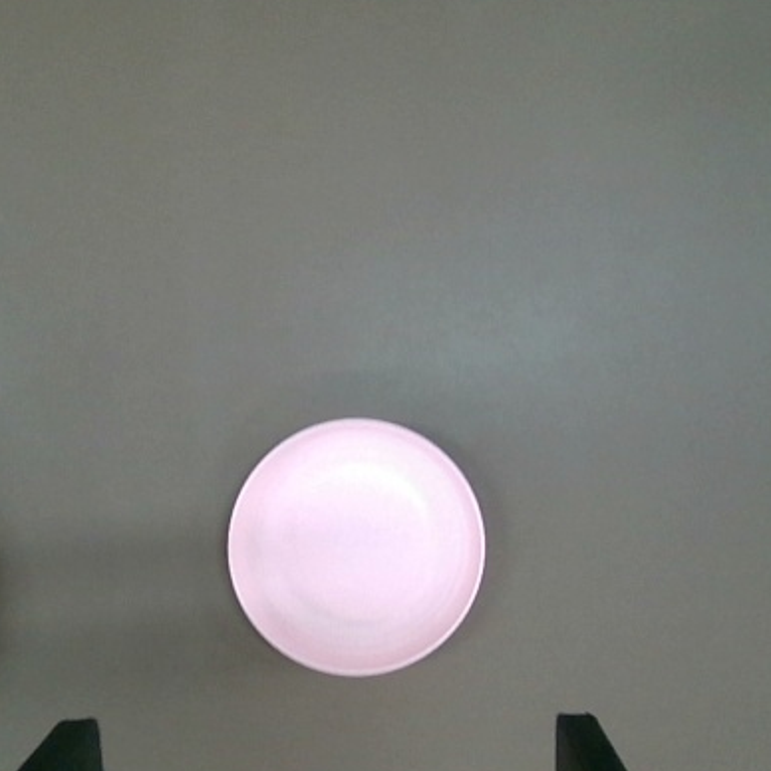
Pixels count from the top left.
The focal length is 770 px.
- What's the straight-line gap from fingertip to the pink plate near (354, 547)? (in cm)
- roughly 44.2 cm
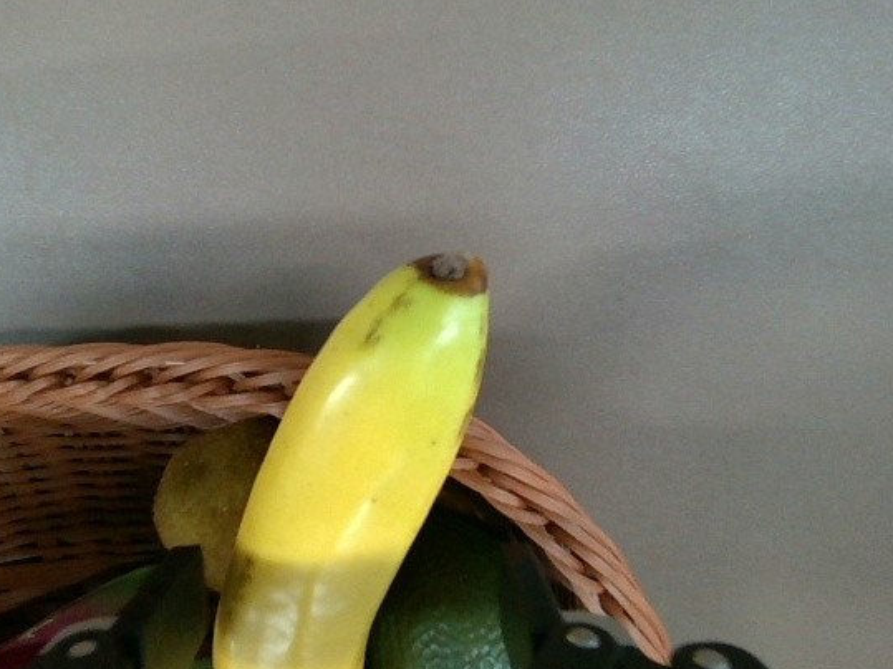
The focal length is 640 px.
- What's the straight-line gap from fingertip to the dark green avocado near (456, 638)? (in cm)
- roughly 3.5 cm
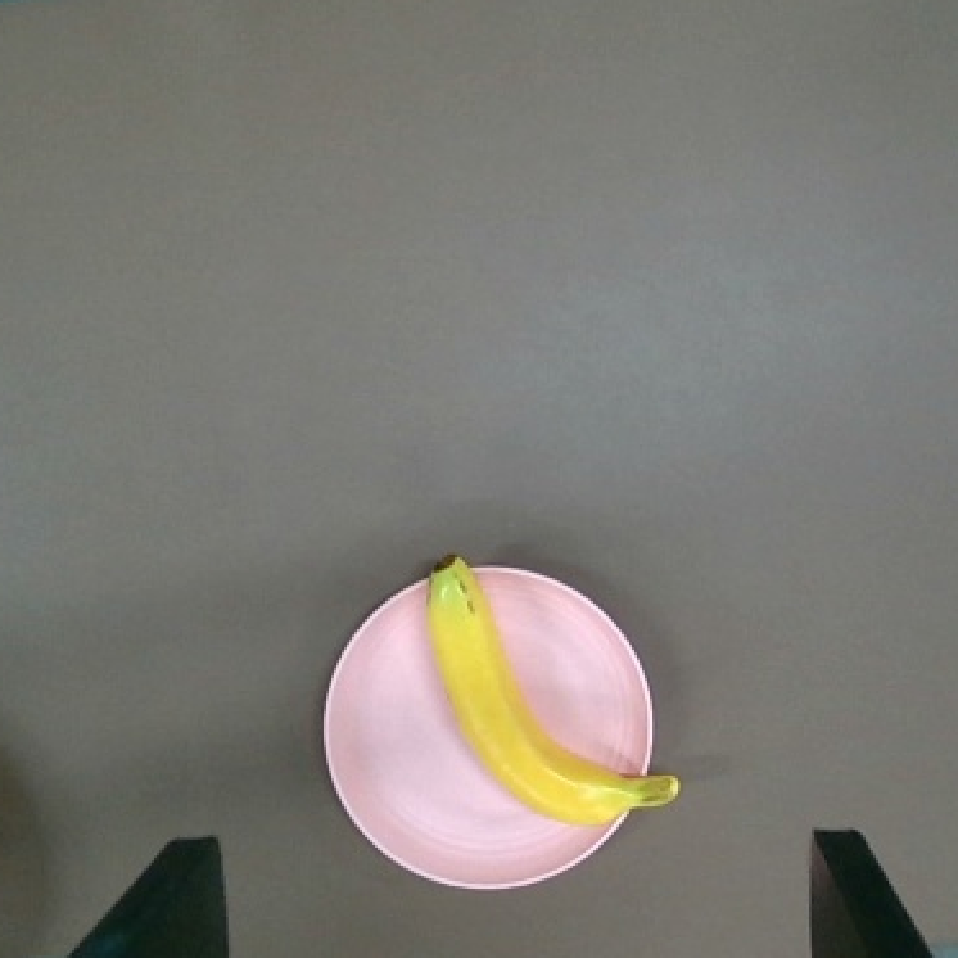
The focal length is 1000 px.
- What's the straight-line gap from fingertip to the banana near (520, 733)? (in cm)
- roughly 42.5 cm
